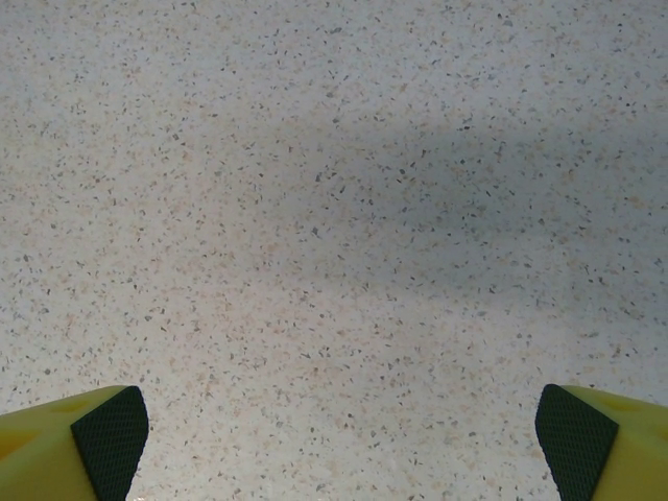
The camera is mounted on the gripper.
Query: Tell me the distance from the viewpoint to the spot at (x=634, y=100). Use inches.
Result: That's 8.5 inches.
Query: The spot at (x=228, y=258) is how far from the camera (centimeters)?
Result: Its depth is about 23.7 centimeters.
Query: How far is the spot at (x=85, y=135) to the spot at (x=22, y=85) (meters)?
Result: Looks like 0.070 meters.
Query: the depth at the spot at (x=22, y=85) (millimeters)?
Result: That's 286 millimeters.
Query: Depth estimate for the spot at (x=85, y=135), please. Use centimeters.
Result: 26.9 centimeters, roughly.
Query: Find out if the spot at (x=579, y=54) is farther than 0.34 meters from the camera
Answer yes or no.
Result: no
